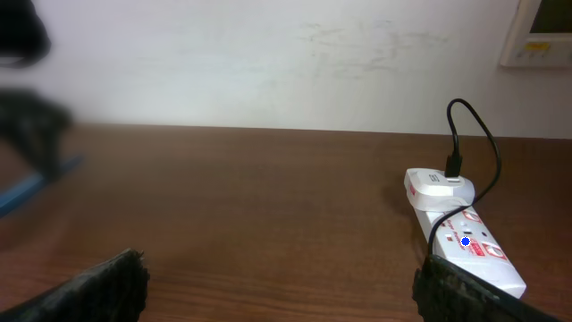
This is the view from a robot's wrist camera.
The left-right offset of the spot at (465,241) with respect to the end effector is 19 centimetres to the right.
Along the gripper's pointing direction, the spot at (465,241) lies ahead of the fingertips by 17 centimetres.
